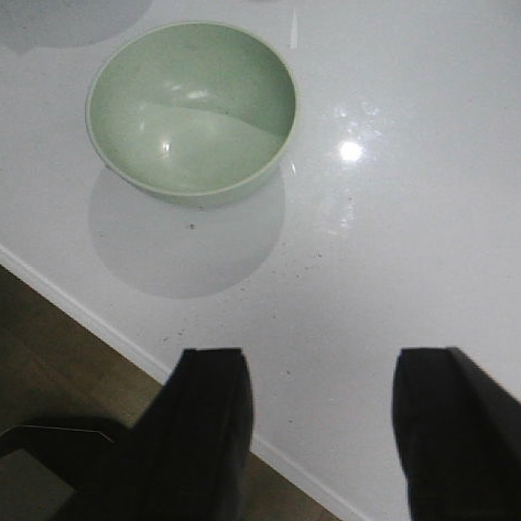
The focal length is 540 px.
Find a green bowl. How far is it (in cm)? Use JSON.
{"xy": [192, 105], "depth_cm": 41.3}
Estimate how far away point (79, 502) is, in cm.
7.5
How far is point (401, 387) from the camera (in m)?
0.105
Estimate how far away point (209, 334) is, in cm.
34.9
